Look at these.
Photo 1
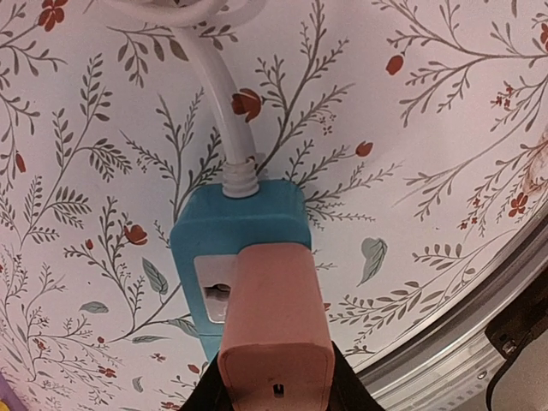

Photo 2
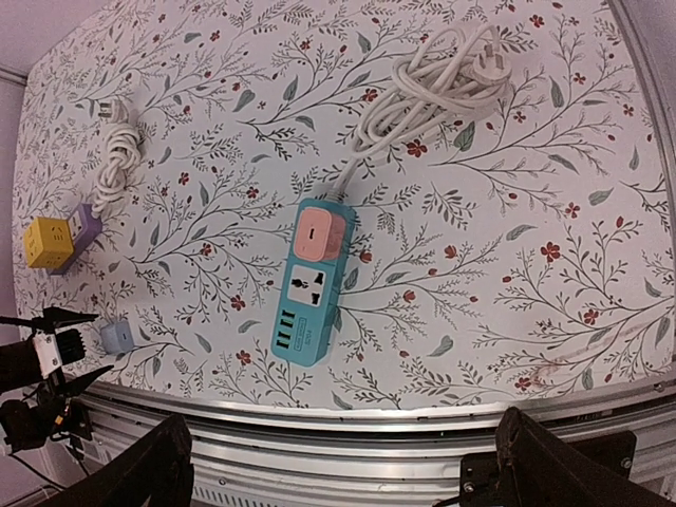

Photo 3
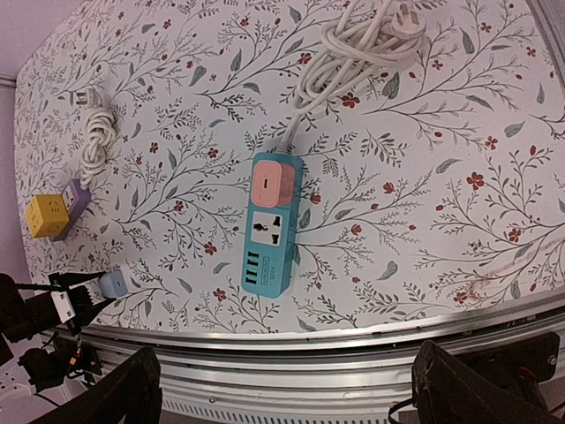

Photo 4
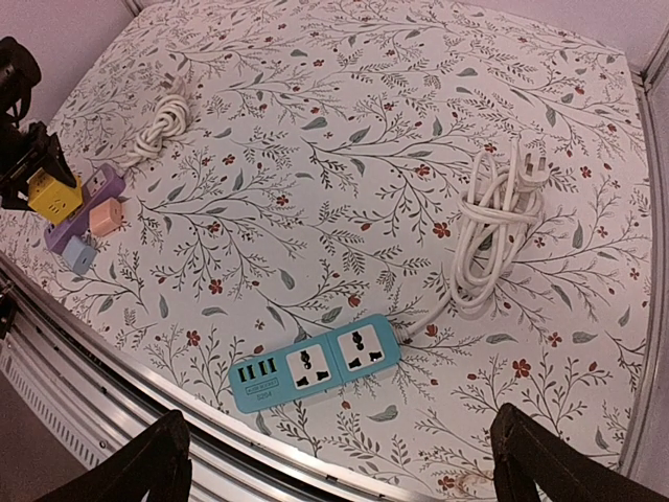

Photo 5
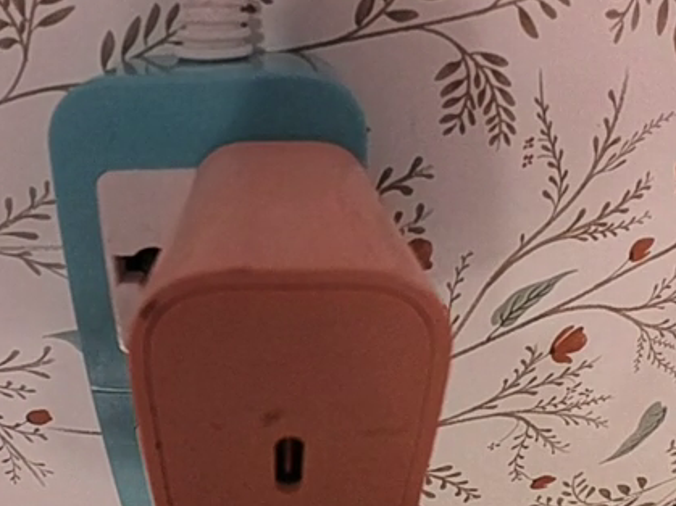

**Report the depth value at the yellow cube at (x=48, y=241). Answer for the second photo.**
39.7 centimeters.

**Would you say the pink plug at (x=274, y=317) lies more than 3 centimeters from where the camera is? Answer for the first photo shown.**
Yes.

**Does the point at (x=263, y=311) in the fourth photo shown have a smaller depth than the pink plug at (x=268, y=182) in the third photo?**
No.

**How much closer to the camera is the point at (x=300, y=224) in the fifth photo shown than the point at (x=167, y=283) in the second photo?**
37.0 centimeters.

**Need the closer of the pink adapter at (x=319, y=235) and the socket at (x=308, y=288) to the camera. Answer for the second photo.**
The pink adapter.

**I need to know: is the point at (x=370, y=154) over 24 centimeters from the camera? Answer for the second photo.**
Yes.

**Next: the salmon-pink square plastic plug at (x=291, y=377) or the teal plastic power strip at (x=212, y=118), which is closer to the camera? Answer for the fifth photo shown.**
The salmon-pink square plastic plug.

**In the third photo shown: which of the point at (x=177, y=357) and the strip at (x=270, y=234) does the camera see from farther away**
The point at (x=177, y=357).

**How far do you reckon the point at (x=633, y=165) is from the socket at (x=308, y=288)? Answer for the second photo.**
34.9 centimeters.

